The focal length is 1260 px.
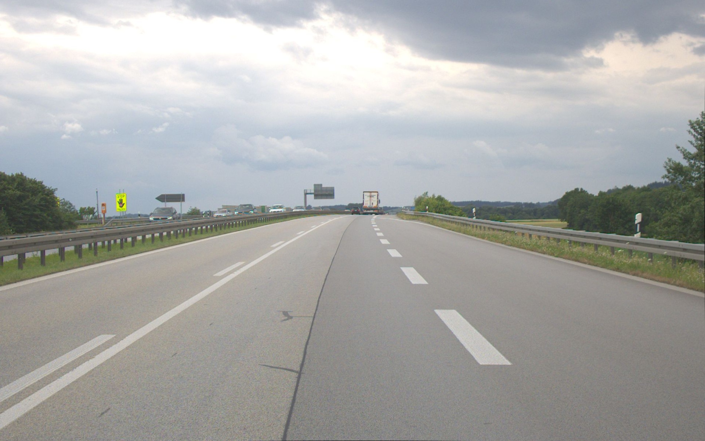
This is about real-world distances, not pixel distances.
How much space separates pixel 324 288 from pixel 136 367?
10092 mm

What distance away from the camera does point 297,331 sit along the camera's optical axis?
14.4 m

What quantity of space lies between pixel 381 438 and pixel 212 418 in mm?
1309

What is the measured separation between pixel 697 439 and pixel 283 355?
4.99 metres

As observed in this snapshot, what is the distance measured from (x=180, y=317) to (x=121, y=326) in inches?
49.3

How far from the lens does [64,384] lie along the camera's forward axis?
10.2 m

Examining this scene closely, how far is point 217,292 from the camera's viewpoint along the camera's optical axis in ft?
65.4

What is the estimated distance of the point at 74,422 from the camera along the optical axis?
840 cm

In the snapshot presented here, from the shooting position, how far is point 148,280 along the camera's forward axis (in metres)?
23.1

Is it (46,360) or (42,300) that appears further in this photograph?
(42,300)

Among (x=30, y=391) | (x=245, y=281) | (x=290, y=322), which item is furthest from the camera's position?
(x=245, y=281)

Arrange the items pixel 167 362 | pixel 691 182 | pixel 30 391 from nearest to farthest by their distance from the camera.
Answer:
pixel 30 391 → pixel 167 362 → pixel 691 182

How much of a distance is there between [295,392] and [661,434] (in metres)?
2.95

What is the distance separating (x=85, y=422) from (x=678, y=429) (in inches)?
157

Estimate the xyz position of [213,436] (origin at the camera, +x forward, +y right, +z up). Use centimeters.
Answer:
(796, -86, -138)

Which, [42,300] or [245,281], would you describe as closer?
[42,300]

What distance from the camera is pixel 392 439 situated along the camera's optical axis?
7.85 metres

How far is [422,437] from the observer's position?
314 inches

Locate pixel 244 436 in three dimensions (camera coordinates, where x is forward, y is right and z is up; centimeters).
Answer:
(793, -66, -138)

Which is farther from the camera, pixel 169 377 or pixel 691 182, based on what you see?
pixel 691 182

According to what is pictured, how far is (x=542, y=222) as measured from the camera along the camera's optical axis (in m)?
44.2

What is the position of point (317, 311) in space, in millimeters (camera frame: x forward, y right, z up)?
(17046, -449, -1280)

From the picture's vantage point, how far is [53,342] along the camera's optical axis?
13.2 meters
